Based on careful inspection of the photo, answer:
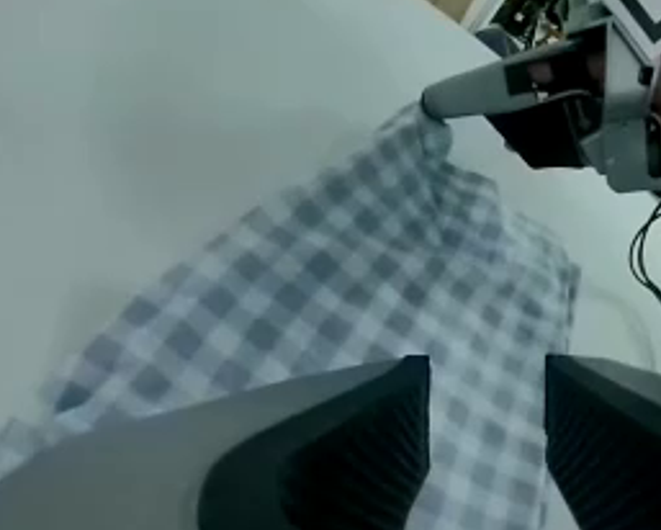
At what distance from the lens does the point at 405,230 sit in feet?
0.75

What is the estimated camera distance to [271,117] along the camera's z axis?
0.824 feet

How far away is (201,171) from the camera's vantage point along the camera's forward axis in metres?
0.22

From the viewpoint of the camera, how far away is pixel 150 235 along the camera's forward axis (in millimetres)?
192

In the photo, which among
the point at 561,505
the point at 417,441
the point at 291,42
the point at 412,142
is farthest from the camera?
the point at 291,42

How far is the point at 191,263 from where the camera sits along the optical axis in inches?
7.46

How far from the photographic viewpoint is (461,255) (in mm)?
232

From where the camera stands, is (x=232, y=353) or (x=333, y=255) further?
(x=333, y=255)

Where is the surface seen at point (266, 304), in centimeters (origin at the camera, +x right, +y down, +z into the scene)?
(-2.8, 1.7, 18.3)

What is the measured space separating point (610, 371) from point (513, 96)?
171mm

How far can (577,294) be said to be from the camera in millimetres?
240

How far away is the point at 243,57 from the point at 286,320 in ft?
0.65

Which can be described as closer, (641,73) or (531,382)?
(641,73)

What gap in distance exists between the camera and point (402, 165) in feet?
0.79

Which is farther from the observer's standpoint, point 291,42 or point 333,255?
point 291,42

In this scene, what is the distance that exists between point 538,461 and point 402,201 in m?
0.16

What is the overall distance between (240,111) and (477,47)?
332mm

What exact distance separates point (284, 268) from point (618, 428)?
155 mm

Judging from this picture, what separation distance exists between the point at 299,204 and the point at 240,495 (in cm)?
17.2

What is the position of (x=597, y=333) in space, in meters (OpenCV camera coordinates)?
(0.174, 0.056, 0.226)

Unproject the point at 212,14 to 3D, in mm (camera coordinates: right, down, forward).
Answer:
(-108, -188, 287)

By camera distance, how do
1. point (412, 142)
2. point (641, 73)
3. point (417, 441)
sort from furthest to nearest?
point (412, 142) > point (641, 73) > point (417, 441)

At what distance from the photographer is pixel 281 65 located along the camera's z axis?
11.02 inches
